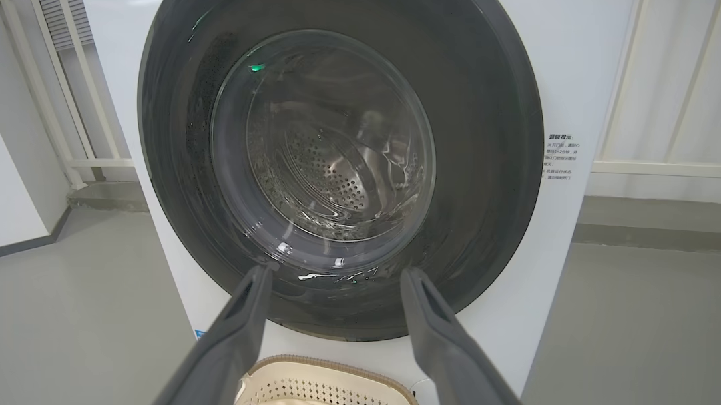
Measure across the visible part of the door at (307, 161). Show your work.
Actual span ≈ 45.9 cm
Opposite edges: (145, 161), (542, 161)
Span in the image = 542 - 145 = 397 px
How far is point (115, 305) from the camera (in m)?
0.93
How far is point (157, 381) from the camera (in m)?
0.67
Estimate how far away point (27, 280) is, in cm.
108.9
